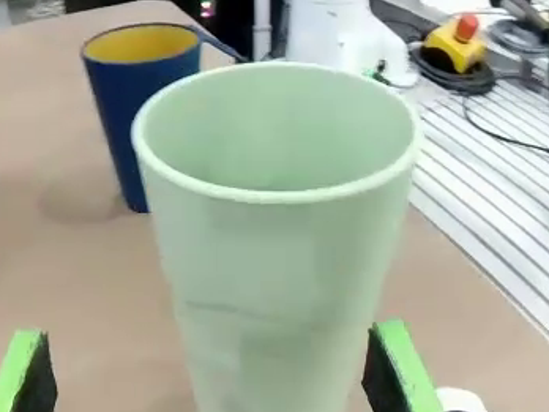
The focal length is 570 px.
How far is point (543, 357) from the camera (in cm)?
26.8
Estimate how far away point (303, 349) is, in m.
0.177
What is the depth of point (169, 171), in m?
0.150
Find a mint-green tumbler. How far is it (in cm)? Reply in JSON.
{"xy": [278, 163], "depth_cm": 21.7}
